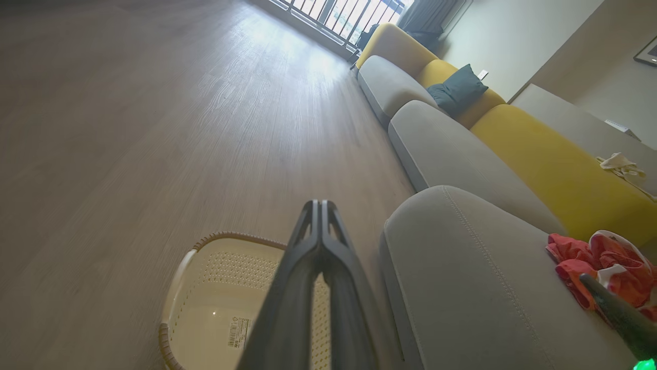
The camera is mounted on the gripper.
(1) the depth at the yellow backrest at pixel <555, 169>?
Solution: Around 48.3 inches.
(2) Check whether point <575, 169> lies at a greater depth than point <433, 105>. Return a boolean.
Solution: false
(3) Can you tell how far point <459, 33> is from the camera?
Solution: About 105.9 inches from the camera.
(4) the depth at point <293, 137>?
Solution: It's 43.5 inches away.
(5) Which one's further back, point <428, 195> or point <300, 187>?
Solution: point <300, 187>
(6) Estimate the distance between the camera and point <557, 65>.
Solution: I'd estimate 70.9 inches.
